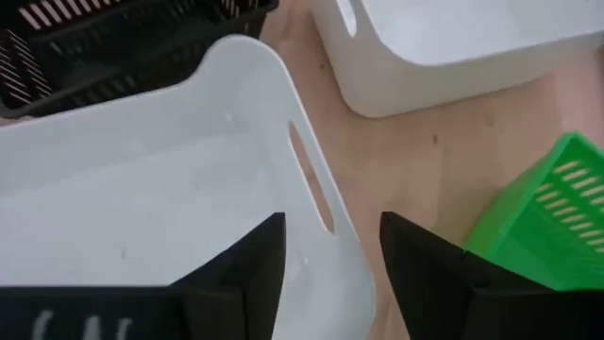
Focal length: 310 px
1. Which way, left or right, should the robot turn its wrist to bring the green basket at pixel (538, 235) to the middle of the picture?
right
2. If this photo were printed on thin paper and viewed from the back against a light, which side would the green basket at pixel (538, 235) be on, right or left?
left
